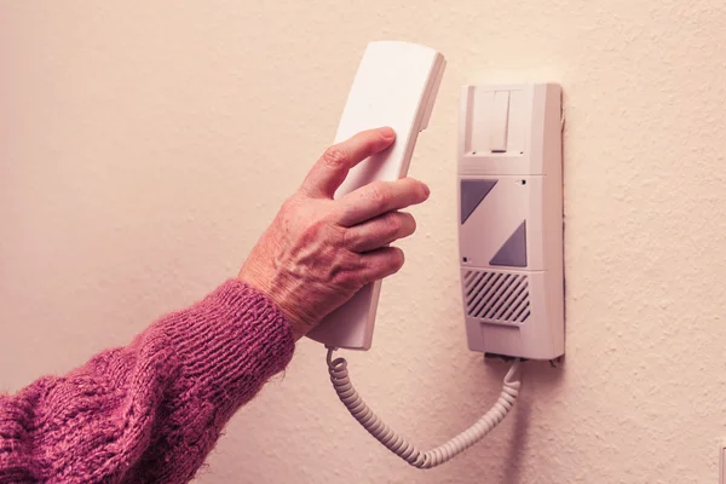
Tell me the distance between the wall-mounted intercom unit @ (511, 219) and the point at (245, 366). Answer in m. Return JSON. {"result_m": 0.235}
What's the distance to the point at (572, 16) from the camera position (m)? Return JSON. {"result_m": 1.017}
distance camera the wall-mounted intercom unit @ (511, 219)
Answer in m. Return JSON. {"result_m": 1.023}
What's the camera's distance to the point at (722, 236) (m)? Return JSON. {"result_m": 0.963}
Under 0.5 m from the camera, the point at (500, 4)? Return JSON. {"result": false}
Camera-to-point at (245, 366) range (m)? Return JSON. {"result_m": 0.975}
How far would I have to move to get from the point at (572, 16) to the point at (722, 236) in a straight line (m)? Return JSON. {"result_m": 0.205}
